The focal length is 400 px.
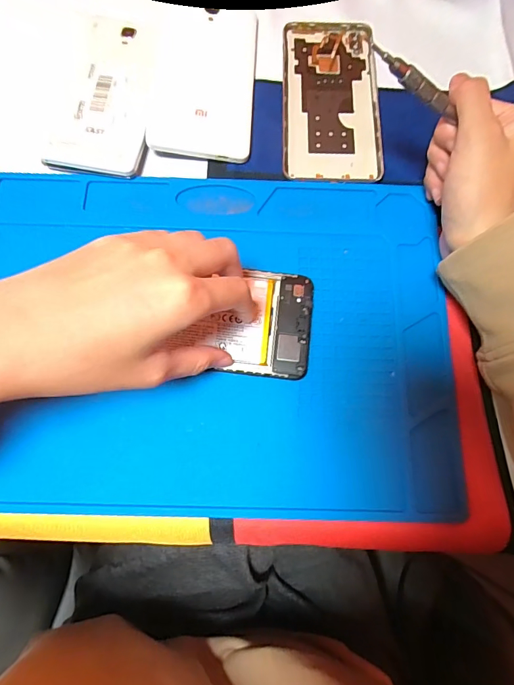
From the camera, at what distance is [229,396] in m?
0.248

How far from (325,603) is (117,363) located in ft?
1.199

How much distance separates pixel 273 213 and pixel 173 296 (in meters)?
0.141

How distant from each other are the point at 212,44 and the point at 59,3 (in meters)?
0.130

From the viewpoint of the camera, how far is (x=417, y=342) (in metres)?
0.260

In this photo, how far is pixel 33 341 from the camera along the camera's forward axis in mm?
157

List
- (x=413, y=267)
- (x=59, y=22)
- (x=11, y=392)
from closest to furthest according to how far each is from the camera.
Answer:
(x=11, y=392) → (x=413, y=267) → (x=59, y=22)

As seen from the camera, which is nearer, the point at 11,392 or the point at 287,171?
the point at 11,392

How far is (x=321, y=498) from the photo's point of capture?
239 millimetres

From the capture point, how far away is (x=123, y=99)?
29.5 cm

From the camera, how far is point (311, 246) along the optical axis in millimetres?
279

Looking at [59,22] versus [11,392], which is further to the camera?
[59,22]

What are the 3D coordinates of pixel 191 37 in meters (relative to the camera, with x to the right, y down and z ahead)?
(-0.052, -0.244, 0.317)

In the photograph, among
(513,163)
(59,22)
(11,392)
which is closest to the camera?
(11,392)

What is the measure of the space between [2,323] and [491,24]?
423mm

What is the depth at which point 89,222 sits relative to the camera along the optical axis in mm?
282

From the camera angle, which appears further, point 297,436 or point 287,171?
point 287,171

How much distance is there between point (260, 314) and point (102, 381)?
11.4 cm

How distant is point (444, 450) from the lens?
24.2 centimetres

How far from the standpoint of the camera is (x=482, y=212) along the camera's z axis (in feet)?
0.734

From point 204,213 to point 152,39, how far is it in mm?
157

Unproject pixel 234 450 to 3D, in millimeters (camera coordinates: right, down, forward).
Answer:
(-14, 66, 243)

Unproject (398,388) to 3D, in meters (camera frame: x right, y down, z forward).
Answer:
(0.091, 0.030, 0.254)
